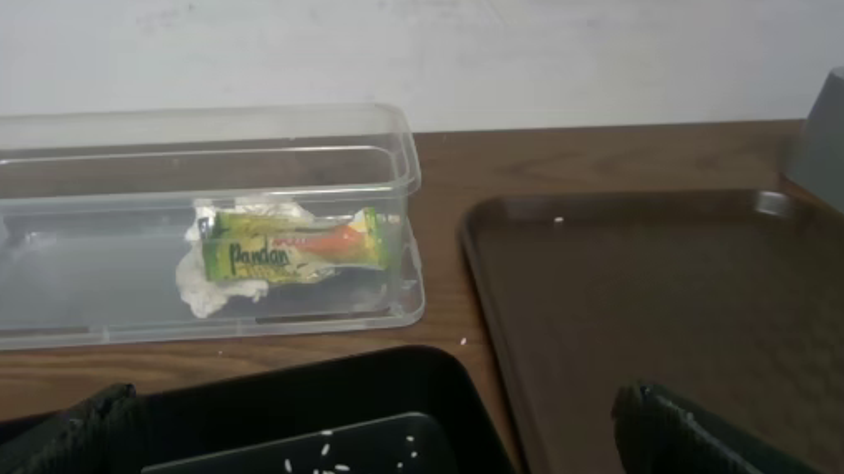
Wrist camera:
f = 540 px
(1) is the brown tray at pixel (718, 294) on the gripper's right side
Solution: Yes
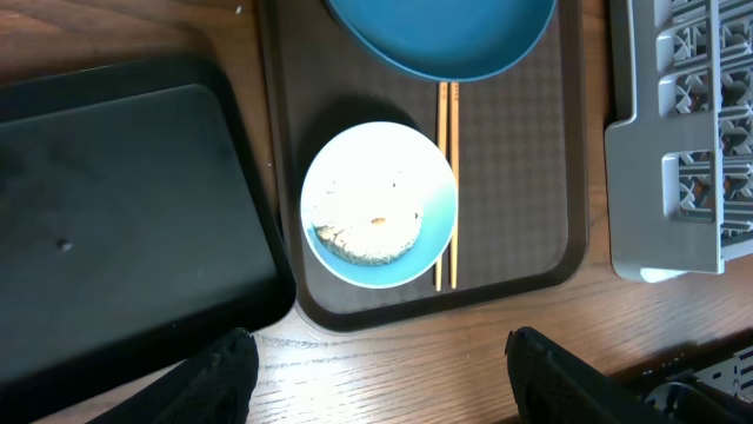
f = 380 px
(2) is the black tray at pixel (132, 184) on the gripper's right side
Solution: No
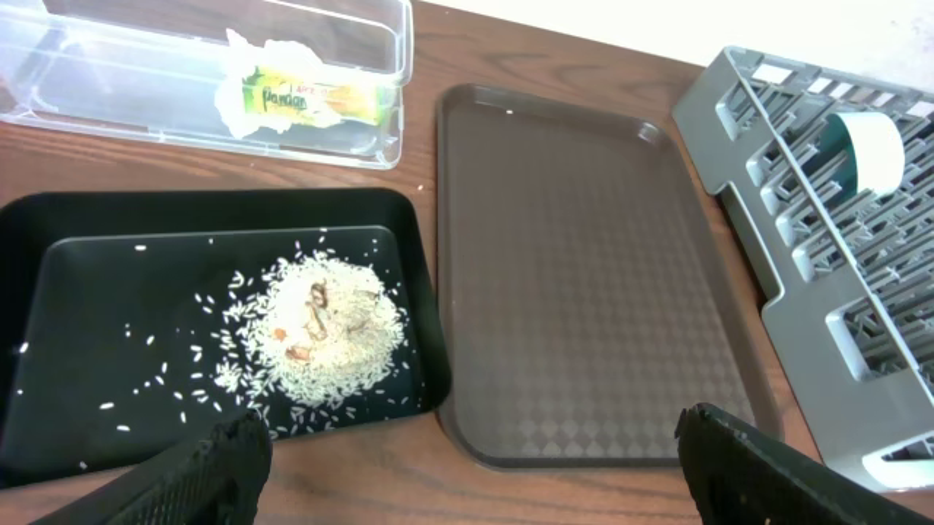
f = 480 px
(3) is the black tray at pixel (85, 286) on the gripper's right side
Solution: No
